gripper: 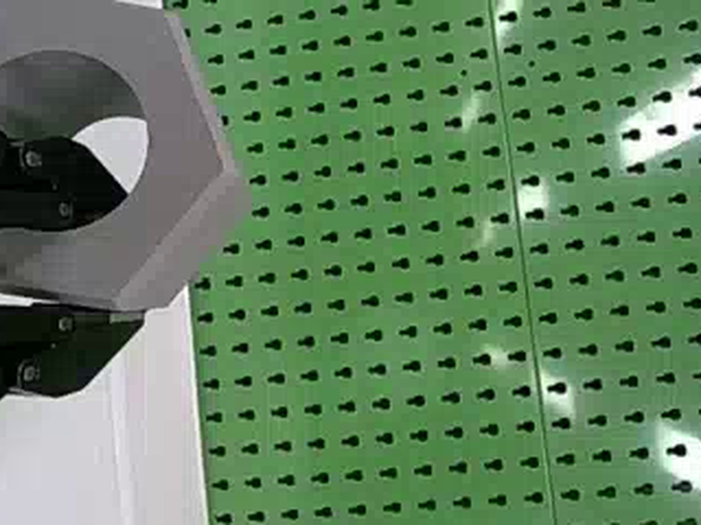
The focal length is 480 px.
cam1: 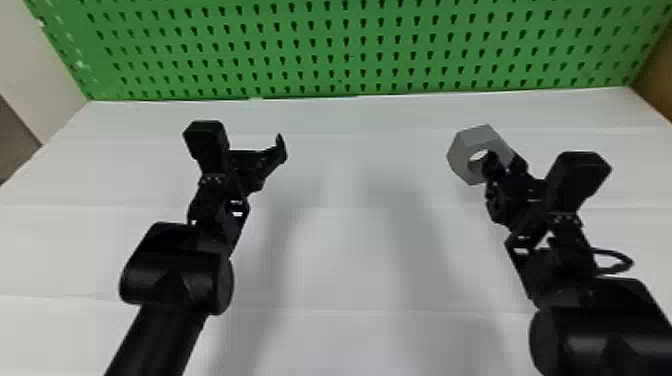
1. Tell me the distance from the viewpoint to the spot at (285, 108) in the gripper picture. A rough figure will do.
29 inches
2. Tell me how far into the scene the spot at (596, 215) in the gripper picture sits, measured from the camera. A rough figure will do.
27 inches
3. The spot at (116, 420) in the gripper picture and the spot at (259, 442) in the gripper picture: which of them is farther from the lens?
the spot at (259, 442) in the gripper picture
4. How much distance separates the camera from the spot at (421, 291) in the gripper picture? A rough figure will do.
27 inches
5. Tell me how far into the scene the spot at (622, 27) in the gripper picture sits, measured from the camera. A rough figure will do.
28 inches
